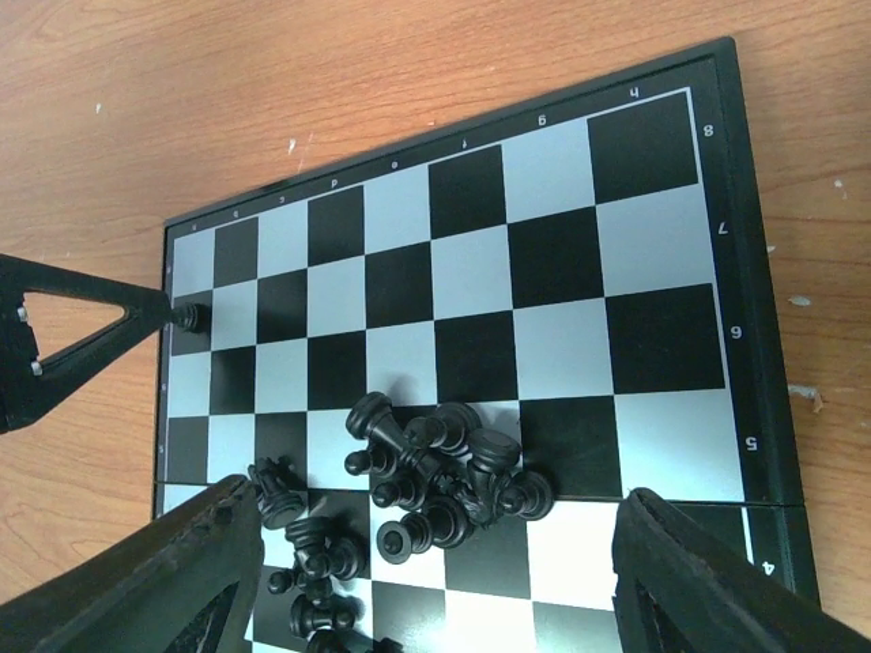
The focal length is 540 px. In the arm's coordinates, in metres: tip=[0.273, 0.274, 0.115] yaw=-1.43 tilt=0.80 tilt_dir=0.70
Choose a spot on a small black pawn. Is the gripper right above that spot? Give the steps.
Small black pawn: pixel (309, 618)
Going straight down, the gripper lands at: (576, 464)
Offset right in the picture: about -0.099 m
Offset up in the picture: about -0.059 m
Picture right, in the arm's axes = (cos(yaw), sin(yaw)) = (cos(-1.43), sin(-1.43)) = (0.140, -0.990)
Picture up, in the arm's axes = (-sin(yaw), cos(yaw)) = (0.990, 0.140)
Move = offset right * picture right + offset up * picture up = -0.099 * (0.140, -0.990) + (-0.059) * (0.990, 0.140) = (-0.072, 0.090) m
Target = tip + move = (0.273, 0.274) + (-0.072, 0.090) = (0.201, 0.364) m
Length of the move = sqrt((-0.072)^2 + 0.090^2) = 0.115 m
Lined up (within 0.02 m)? 0.115 >= 0.02, so no
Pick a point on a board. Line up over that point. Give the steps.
Board: pixel (546, 261)
Going straight down, the gripper lands at: (576, 464)
Offset right in the picture: about -0.006 m
Offset up in the picture: about 0.069 m
Picture right, in the arm's axes = (cos(yaw), sin(yaw)) = (cos(-1.43), sin(-1.43)) = (0.140, -0.990)
Picture up, in the arm's axes = (-sin(yaw), cos(yaw)) = (0.990, 0.140)
Move = offset right * picture right + offset up * picture up = -0.006 * (0.140, -0.990) + 0.069 * (0.990, 0.140) = (0.067, 0.016) m
Target = tip + move = (0.273, 0.274) + (0.067, 0.016) = (0.340, 0.290) m
Length of the move = sqrt(0.067^2 + 0.016^2) = 0.069 m
Lined up to begin with (within 0.02 m)? 0.069 >= 0.02, so no
